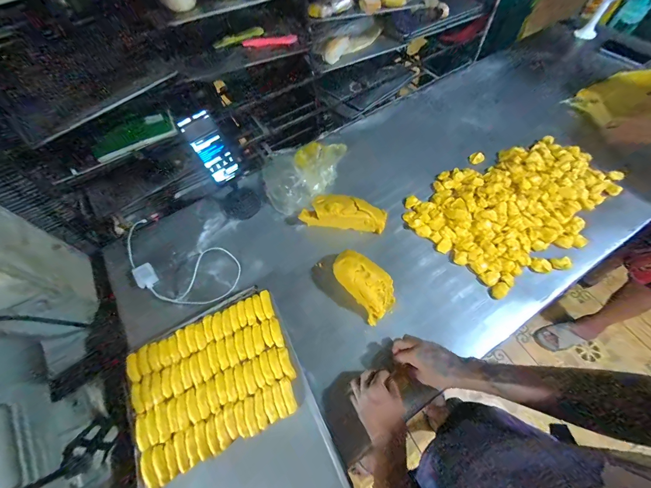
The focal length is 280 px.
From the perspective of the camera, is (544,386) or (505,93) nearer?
(544,386)

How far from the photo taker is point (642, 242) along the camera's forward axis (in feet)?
2.834

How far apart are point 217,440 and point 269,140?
0.852 m

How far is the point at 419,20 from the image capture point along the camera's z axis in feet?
2.793

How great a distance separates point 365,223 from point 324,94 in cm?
56.3

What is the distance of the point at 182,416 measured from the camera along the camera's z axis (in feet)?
1.770

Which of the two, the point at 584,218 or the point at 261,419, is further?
the point at 584,218

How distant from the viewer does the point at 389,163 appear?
1092 mm

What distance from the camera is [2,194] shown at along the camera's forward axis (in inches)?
26.38

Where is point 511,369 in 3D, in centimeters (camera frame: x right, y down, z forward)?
(30.2, 20.4, 44.9)

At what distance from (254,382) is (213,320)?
164mm

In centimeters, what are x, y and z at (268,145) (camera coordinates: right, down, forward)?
(-20.1, -34.4, 96.8)

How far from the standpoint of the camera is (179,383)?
570 mm

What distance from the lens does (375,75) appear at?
1061mm

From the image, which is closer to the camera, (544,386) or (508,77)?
(544,386)

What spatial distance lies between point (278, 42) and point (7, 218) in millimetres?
793

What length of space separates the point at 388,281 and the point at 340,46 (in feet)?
2.291

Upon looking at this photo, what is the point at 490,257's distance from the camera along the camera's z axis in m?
0.691

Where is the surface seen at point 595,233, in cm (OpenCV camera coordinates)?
(67.9, -2.7, 69.7)

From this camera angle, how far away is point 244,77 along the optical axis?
0.823 metres

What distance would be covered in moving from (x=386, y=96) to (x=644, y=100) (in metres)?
0.822

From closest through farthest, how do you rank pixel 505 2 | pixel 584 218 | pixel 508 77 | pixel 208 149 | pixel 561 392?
1. pixel 561 392
2. pixel 208 149
3. pixel 584 218
4. pixel 508 77
5. pixel 505 2

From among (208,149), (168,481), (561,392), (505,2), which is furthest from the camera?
(505,2)
